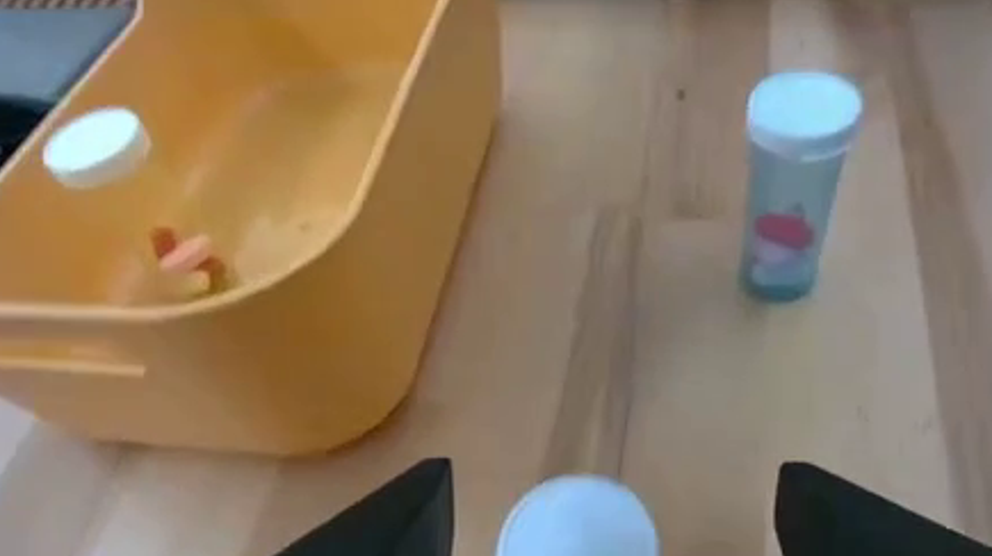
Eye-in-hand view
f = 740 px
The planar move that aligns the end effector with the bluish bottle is 2 inches right and 1 inch up.
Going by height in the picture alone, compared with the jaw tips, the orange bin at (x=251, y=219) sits higher.
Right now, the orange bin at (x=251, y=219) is 8 inches from the gripper tips.
